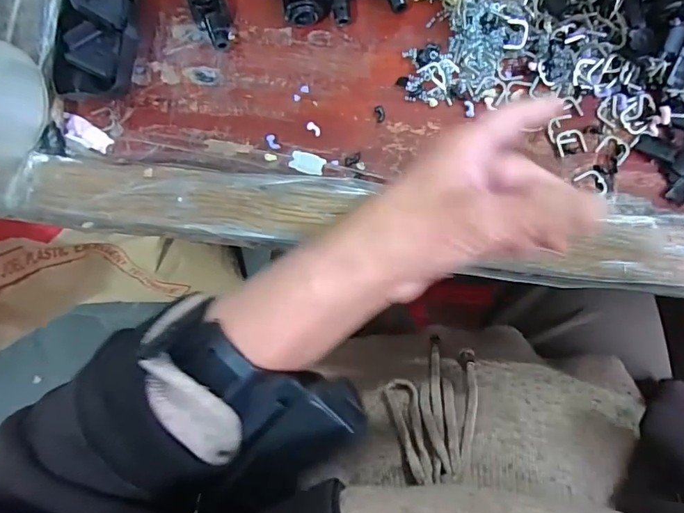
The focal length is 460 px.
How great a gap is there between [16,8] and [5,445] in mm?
296

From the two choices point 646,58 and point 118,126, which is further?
point 118,126

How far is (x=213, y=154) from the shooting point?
1.088 feet

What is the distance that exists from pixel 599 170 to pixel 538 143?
43 mm

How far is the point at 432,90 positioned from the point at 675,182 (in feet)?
0.553

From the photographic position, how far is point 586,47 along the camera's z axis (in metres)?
0.274

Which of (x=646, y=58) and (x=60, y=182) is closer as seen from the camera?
(x=646, y=58)

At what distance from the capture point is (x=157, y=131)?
1.127 ft

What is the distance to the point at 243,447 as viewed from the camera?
217 mm

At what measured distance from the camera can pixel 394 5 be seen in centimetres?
29.5

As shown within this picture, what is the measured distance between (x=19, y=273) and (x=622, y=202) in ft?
2.762

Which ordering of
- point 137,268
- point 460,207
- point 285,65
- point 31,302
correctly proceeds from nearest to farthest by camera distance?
point 460,207 → point 285,65 → point 31,302 → point 137,268

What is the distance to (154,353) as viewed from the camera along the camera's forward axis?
200 mm

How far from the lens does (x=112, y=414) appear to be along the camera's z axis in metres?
0.199

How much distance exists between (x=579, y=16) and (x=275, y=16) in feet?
0.703

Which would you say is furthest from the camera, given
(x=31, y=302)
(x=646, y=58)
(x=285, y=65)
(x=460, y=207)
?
(x=31, y=302)

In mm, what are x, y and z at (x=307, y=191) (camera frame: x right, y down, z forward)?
(-21, -45, 305)

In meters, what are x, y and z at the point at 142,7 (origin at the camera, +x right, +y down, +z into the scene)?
(-0.148, -0.188, 0.341)

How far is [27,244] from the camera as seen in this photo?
30.17 inches

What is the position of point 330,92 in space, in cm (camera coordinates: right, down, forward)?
(-0.7, -11.7, 31.7)

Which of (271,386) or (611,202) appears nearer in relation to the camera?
(271,386)

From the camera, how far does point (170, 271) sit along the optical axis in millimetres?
917

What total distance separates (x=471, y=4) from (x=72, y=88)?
289mm
